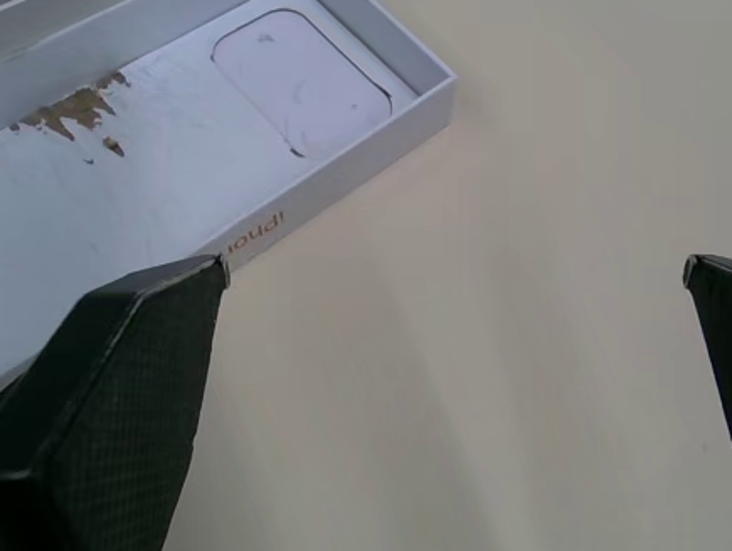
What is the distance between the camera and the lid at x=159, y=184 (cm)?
The depth is 24.0 cm.
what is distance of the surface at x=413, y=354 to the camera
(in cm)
Depth: 21.2 cm.
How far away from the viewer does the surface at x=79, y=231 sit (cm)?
That's 23.2 cm.
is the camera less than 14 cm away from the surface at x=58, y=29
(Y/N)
N.
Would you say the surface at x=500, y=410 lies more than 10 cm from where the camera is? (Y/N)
Y.
